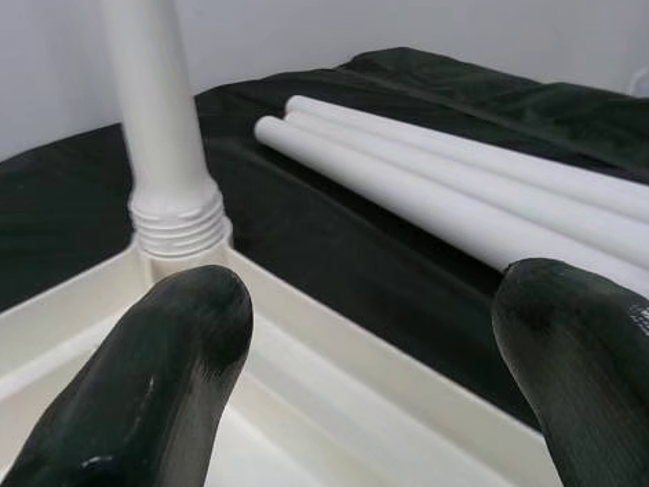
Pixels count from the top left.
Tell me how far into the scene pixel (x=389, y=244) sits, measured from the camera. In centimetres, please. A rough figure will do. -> 39
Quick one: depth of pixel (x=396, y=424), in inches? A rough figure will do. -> 10
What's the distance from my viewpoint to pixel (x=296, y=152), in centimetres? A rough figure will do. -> 45
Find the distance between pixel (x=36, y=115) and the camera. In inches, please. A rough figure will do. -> 18
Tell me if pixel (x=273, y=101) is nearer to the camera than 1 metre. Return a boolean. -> true
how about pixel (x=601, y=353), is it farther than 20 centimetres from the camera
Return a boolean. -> false
